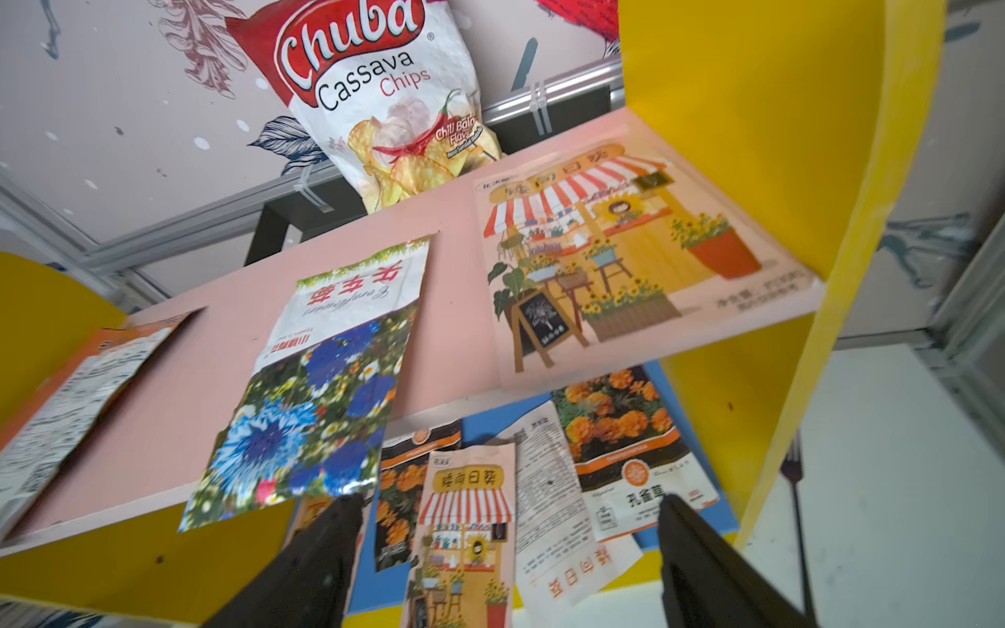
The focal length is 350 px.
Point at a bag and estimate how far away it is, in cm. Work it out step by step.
Location: (368, 68)
Opposite edges: (296, 117), (465, 47)
Apparent size = √((465 − 296)² + (117 − 47)²) = 183 px
Physical size ≈ 16.2 cm
Distance from the camera = focal length × physical size / apparent size = 350 × 16.2 / 183 = 31.0 cm
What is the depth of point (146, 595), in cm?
29.6
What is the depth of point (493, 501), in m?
0.366
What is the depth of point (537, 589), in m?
0.312
